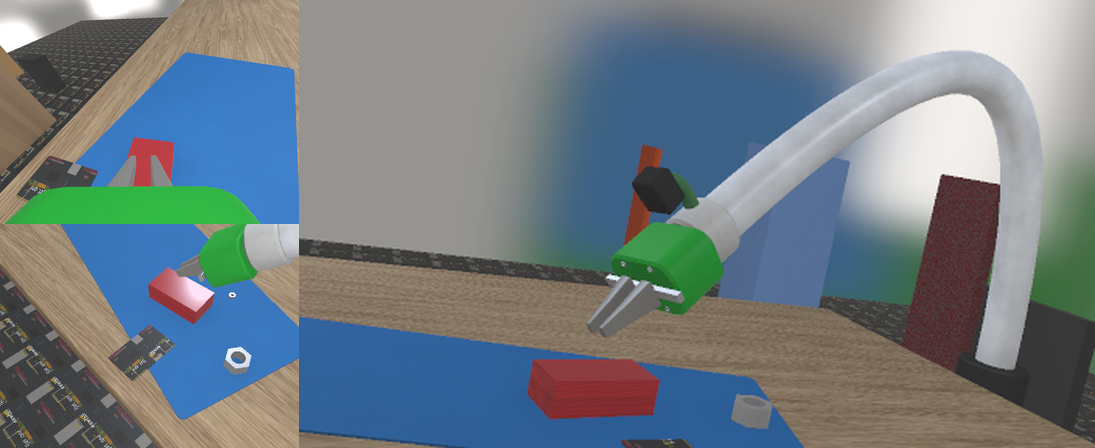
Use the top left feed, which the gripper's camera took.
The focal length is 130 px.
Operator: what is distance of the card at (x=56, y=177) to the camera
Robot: About 0.169 m.
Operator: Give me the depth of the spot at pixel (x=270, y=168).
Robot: Estimated at 0.150 m.
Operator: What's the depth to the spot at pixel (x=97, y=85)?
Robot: The camera is 1.788 m from the spot at pixel (x=97, y=85).
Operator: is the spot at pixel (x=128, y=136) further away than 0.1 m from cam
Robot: yep
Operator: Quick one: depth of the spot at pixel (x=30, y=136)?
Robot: The depth is 1.204 m.
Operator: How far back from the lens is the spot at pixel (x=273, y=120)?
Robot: Its depth is about 0.193 m.
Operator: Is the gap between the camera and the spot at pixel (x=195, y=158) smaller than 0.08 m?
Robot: nope
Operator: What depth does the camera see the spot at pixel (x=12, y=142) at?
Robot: The camera is 1.089 m from the spot at pixel (x=12, y=142).
